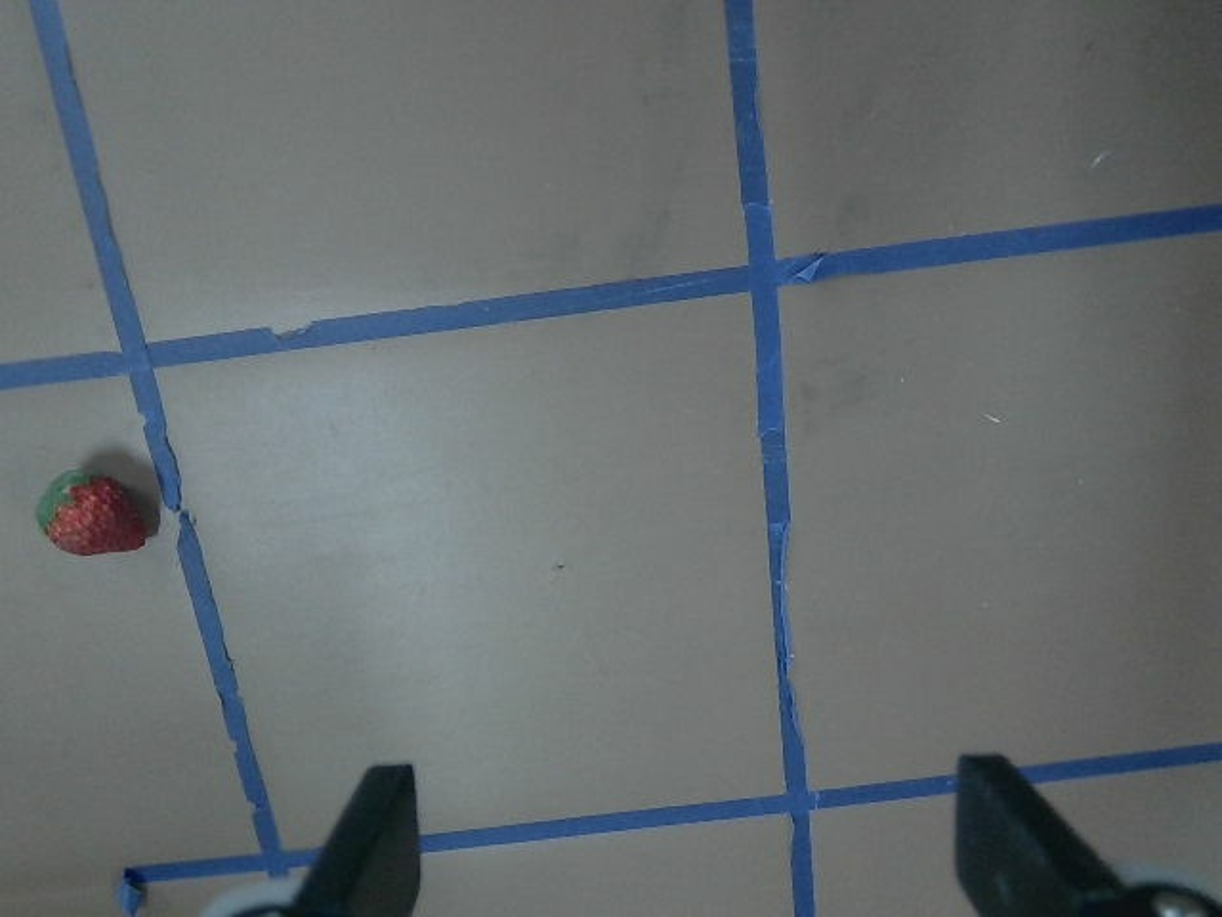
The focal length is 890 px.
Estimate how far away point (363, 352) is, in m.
0.340
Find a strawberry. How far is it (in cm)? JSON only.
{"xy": [86, 511], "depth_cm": 32.9}
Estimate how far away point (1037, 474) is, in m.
0.358
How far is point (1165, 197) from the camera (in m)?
0.328
